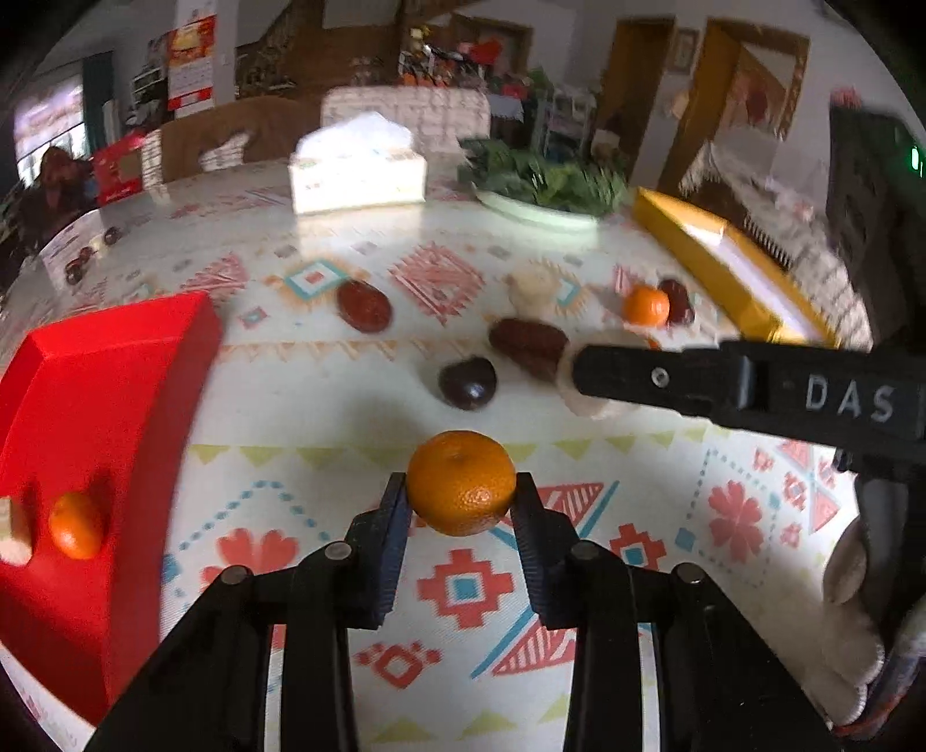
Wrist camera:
How wide is the tangerine from the gripper's point of view (cm)? Digits only.
3.5

Say the depth of the tangerine. Report lengths in cm. Digits only.
10.5

